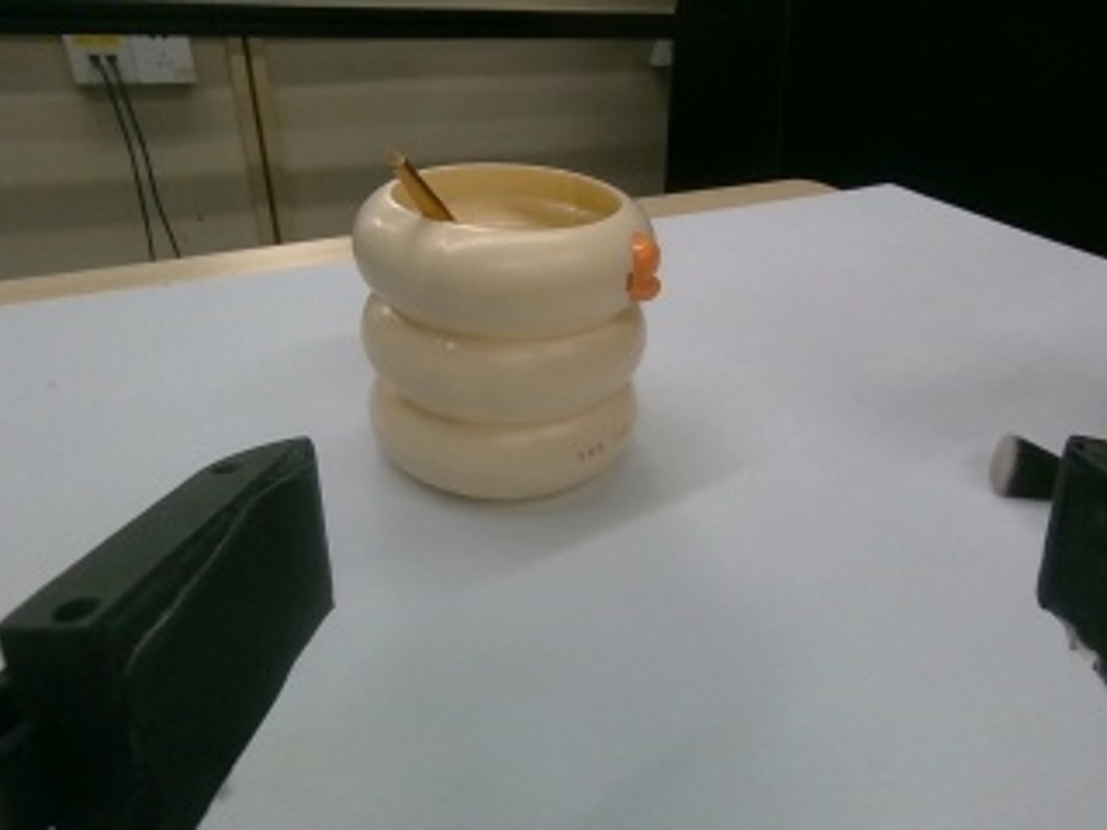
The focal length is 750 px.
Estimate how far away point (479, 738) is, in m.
0.193
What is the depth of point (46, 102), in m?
1.161
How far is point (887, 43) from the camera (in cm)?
130.1
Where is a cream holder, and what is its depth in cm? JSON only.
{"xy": [499, 319], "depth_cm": 22.8}
